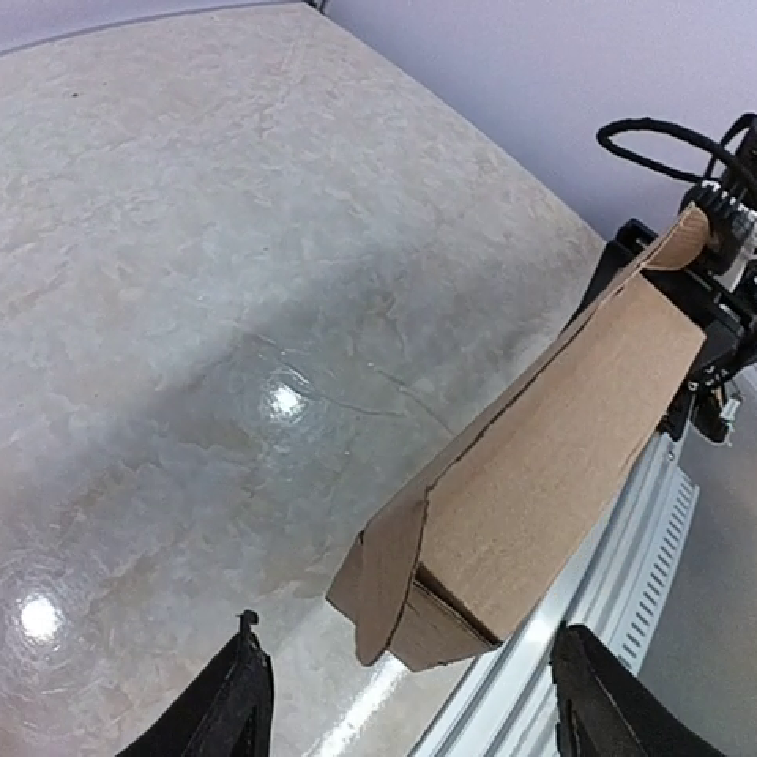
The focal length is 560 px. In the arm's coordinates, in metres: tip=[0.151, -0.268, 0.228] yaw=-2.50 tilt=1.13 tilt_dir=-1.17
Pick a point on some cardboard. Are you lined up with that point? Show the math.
Cardboard: at (467, 548)
Going straight down, the gripper lands at: (230, 693)
Error right in the picture ≈ 0.033 m
Error up in the picture ≈ 0.034 m
Picture right, in the arm's axes = (cos(yaw), sin(yaw)) = (cos(-2.50), sin(-2.50)) = (-0.801, -0.598)
Picture up, in the arm's axes = (-sin(yaw), cos(yaw)) = (0.598, -0.801)
Move = error right · picture right + error up · picture up = 0.033 · (-0.801, -0.598) + 0.034 · (0.598, -0.801) = (-0.006, -0.047) m
Goal = tip + move = (0.151, -0.268) + (-0.006, -0.047) = (0.145, -0.315) m
Length of the move = √((-0.006)² + (-0.047)²) = 0.047 m
Lined up (within 0.02 m)? 0.047 ≥ 0.02, so no
